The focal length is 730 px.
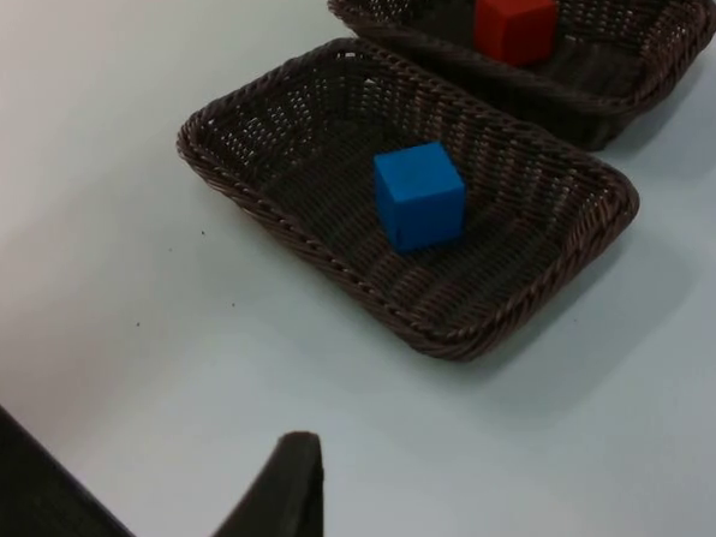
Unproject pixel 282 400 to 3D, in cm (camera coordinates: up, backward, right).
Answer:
(-8.2, -45.2, -4.7)

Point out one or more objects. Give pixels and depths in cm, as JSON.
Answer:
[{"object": "red cube", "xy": [517, 22], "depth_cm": 61.1}, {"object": "blue cube", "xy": [418, 196], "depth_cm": 47.8}]

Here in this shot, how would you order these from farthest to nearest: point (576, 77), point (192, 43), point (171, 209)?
point (192, 43), point (576, 77), point (171, 209)

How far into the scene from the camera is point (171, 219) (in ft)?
1.86

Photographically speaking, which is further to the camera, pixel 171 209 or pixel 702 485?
pixel 171 209

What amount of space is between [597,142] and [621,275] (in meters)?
0.12

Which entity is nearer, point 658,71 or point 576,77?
point 658,71

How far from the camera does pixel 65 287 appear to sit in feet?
1.72

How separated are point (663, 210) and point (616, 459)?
0.21m

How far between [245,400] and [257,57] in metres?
0.39

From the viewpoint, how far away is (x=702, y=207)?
0.55 metres

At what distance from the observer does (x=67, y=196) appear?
1.930 ft

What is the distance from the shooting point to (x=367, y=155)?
585 mm

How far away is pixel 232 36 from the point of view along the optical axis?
738mm

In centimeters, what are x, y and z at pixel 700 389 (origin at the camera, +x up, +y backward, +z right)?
(-7.3, -44.6, 20.7)

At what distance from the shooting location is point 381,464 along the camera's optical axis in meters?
0.42

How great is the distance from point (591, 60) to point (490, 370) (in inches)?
13.09

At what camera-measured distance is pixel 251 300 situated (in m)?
0.51
